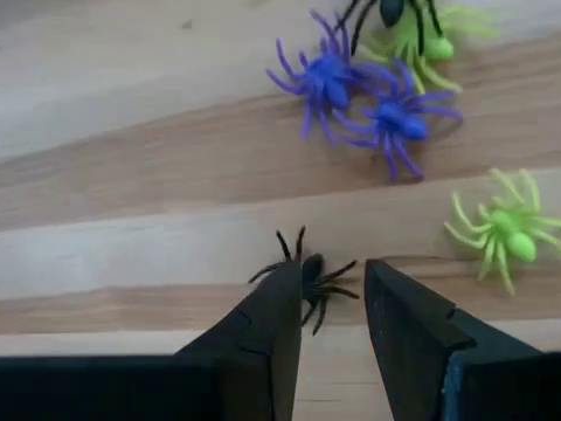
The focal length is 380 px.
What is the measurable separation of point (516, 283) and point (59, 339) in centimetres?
16.8

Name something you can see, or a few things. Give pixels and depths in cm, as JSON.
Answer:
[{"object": "black spider", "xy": [312, 281], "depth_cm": 12.1}]

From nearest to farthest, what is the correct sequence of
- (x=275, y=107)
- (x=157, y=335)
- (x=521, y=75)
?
(x=521, y=75) < (x=275, y=107) < (x=157, y=335)

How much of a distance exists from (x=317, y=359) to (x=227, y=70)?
0.317 ft

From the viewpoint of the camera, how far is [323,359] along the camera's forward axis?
0.410ft

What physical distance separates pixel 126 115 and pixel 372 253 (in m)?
0.091

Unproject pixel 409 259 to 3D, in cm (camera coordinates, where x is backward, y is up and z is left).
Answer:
(-11.0, -1.4, -3.8)

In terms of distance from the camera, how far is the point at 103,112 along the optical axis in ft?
0.427

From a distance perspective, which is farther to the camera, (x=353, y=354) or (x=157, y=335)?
(x=157, y=335)

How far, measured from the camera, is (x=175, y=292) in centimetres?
13.6

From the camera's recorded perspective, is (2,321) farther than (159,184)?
Yes

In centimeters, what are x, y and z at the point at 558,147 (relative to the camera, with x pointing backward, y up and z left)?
(-9.3, 1.6, -7.2)

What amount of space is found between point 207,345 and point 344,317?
2.69 inches

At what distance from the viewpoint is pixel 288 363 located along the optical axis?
7.5 centimetres

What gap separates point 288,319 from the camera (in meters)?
0.073

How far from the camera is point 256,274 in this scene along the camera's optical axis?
0.126 metres

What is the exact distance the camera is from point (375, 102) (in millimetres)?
104

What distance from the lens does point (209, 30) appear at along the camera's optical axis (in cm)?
11.4
